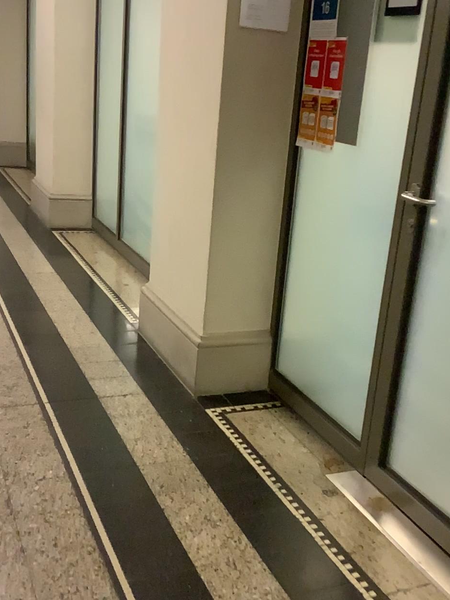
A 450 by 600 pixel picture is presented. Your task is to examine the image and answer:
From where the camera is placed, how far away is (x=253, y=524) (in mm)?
2402

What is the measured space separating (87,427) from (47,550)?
0.78m

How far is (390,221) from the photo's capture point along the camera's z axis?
251 centimetres

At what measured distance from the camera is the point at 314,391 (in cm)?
313

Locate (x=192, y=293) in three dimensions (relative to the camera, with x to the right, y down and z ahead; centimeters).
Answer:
(-15, -3, 339)

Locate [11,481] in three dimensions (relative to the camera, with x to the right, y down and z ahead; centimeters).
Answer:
(-70, 60, 255)

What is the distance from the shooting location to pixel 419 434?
2496mm

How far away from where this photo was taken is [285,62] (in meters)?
3.09

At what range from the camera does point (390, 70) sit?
2547 millimetres

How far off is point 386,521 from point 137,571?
835 mm

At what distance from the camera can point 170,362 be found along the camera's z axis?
355 cm

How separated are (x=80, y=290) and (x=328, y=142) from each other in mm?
2265

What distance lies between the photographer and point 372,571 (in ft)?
7.24

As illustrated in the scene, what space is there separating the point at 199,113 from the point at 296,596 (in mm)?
2046

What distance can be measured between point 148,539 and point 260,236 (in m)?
1.46

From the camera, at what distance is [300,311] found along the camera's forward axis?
3.29 meters

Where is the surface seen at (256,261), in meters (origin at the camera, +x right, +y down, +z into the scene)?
(0.14, -0.17, 3.31)

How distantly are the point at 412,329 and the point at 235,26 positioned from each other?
139 centimetres
